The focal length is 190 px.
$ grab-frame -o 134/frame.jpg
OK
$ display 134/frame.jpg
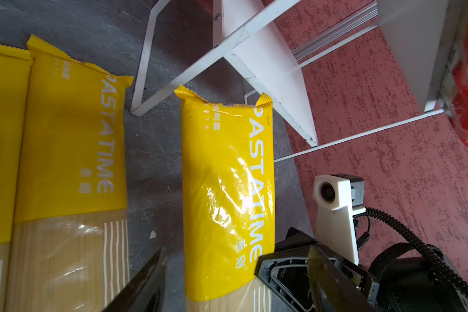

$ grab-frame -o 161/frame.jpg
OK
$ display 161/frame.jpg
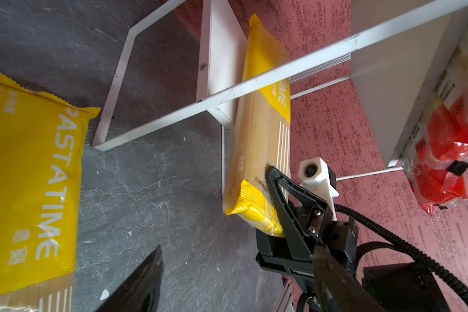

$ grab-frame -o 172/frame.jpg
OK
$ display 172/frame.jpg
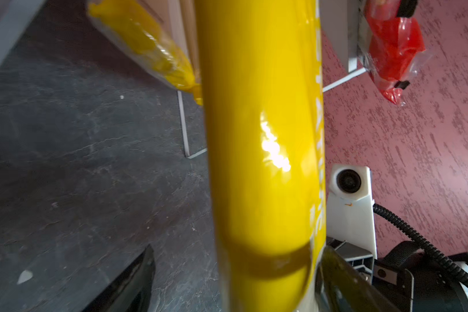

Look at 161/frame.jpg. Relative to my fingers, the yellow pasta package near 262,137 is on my right.
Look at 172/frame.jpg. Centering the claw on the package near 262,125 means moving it 0.7 centimeters to the right and 6.7 centimeters up.
